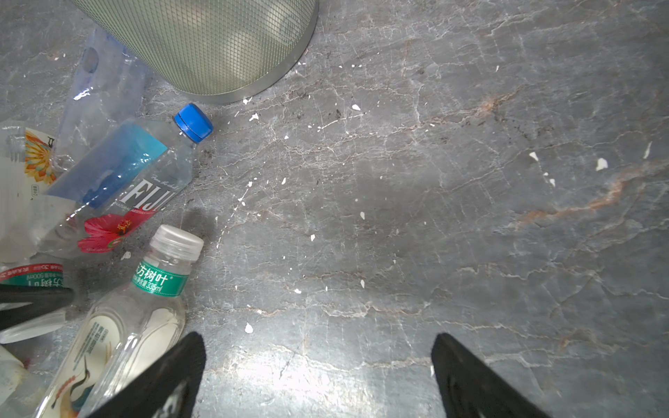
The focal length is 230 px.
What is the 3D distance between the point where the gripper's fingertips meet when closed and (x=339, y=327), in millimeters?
117

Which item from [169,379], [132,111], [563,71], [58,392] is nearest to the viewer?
[169,379]

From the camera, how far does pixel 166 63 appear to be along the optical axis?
0.219 m

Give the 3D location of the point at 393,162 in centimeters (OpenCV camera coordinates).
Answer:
(6.9, -4.1, 22.1)

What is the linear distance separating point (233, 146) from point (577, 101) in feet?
1.060

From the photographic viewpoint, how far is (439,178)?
0.210 meters

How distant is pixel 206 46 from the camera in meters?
0.203

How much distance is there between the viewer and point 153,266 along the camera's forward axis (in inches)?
7.76

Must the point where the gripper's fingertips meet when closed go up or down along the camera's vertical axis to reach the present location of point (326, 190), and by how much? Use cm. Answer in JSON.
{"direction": "up", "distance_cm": 6.7}

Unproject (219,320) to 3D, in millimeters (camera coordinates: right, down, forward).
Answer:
(-95, 99, 222)

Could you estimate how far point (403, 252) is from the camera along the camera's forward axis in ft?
0.668

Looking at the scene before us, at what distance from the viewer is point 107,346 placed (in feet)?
0.581

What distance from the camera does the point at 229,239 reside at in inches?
9.31

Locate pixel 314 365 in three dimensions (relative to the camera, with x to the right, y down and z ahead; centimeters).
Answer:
(-0.4, 12.5, 19.9)

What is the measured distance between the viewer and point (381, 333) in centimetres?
19.4

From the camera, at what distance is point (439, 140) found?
21.7cm

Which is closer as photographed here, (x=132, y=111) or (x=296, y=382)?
(x=296, y=382)

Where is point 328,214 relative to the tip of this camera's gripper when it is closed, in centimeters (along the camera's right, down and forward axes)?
(0.8, -4.5, 12.8)

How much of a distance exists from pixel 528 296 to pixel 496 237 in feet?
0.152

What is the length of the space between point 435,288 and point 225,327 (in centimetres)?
19.0

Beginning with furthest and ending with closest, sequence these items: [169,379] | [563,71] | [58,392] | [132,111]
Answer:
[132,111]
[563,71]
[58,392]
[169,379]

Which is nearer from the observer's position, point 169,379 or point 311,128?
point 169,379

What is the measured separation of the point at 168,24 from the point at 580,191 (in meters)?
0.347

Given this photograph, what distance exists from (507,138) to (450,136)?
0.153ft

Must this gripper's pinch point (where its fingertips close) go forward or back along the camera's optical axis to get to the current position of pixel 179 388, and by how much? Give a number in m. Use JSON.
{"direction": "back", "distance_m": 0.017}

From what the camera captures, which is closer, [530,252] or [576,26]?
[530,252]
